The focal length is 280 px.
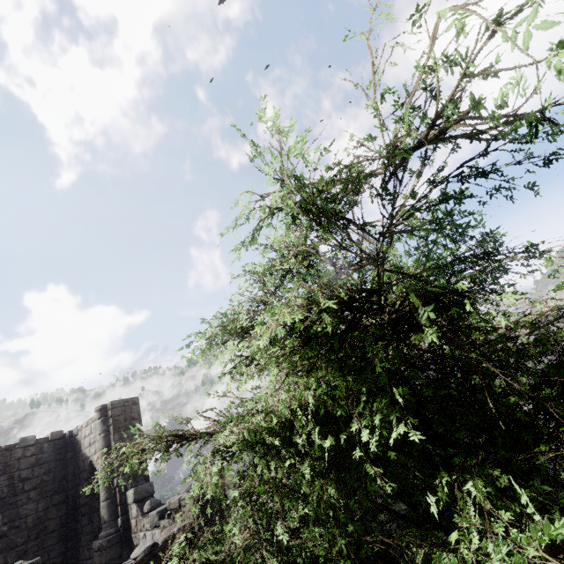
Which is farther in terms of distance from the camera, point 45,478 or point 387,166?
point 45,478

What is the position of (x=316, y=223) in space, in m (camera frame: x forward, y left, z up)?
(2.16, -0.27, 0.45)

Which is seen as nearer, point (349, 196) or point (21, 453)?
point (349, 196)

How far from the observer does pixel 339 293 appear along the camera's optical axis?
2598 millimetres

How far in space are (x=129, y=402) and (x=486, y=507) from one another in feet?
47.2

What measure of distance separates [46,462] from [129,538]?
21.4 feet

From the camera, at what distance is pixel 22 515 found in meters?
12.3

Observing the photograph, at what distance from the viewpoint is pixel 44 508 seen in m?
12.9

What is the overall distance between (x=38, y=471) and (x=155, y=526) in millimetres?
7955

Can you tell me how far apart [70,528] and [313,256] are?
61.0 ft

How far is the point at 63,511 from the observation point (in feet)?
43.7

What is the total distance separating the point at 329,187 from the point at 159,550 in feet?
34.4

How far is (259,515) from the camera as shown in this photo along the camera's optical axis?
5.30 metres

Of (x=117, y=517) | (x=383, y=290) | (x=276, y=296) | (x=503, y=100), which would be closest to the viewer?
(x=503, y=100)

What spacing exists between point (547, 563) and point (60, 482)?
749 inches

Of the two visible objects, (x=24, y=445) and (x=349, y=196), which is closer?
(x=349, y=196)

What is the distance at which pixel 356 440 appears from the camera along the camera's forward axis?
3.04 metres

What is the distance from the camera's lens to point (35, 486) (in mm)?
13055

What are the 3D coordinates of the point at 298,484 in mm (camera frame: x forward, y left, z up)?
(3191, -185, -2289)

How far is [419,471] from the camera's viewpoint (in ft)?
13.2

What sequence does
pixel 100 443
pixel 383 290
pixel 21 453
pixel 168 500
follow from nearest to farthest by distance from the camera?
1. pixel 383 290
2. pixel 168 500
3. pixel 100 443
4. pixel 21 453

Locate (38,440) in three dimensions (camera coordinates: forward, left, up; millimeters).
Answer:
(13898, 12009, -7796)

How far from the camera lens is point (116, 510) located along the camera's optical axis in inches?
435
